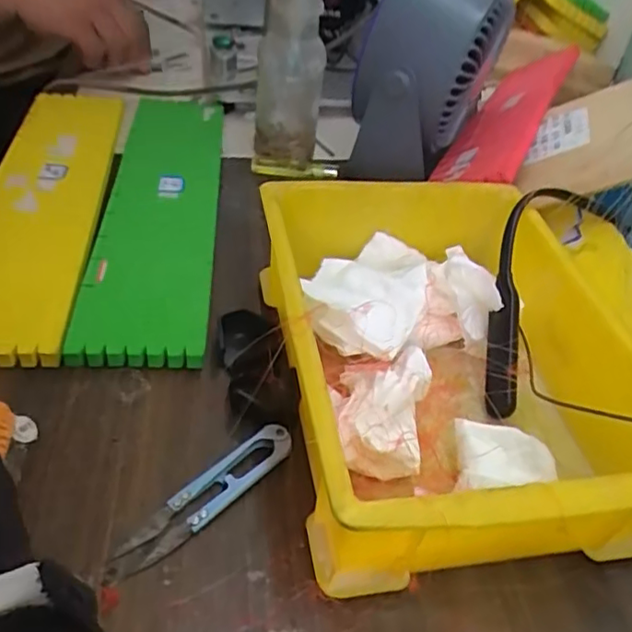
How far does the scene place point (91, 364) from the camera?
359 millimetres

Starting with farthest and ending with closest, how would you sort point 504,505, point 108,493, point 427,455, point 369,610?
point 427,455, point 108,493, point 369,610, point 504,505

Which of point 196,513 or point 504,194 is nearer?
point 196,513

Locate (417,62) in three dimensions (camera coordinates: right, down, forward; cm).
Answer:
(7.6, -19.0, 46.1)

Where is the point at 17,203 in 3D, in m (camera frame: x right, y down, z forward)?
(-0.216, -0.082, 0.445)

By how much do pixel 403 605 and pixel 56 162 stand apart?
413mm

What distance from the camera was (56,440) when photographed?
0.32 m

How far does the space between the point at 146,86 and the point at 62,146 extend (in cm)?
19.8

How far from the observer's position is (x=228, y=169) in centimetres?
56.5

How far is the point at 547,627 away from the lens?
277 millimetres

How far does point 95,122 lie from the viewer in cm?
59.1

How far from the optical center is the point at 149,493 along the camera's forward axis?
11.84 inches

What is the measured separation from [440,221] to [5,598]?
0.34 meters

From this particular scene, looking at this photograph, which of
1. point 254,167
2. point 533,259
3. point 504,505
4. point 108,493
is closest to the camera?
point 504,505

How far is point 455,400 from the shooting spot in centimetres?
36.6

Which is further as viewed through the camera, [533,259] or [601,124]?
[601,124]

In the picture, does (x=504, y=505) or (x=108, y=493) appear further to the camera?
(x=108, y=493)

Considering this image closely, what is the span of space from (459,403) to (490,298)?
2.61 inches

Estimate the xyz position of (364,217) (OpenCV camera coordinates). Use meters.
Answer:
(0.033, -0.066, 0.413)

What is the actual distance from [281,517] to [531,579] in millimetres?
122

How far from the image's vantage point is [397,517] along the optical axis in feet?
0.74

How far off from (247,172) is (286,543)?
0.38 metres

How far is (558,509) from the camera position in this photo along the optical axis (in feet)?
0.77
